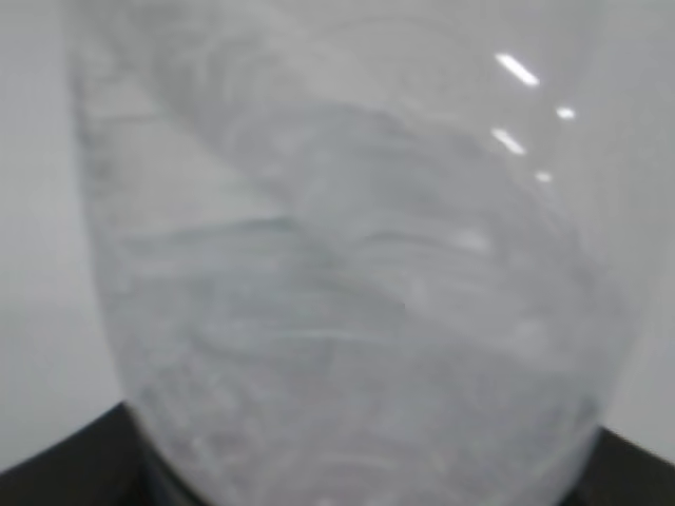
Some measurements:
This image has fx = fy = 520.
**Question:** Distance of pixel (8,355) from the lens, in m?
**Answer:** 0.32 meters

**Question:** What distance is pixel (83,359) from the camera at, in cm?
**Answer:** 35 centimeters

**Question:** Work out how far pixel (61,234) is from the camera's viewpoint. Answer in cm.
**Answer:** 42 centimeters

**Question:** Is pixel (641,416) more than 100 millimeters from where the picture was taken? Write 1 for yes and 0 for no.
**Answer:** 1

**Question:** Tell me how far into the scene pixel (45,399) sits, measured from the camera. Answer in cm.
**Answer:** 32 centimeters

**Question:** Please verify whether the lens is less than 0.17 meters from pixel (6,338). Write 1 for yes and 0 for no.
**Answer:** 0

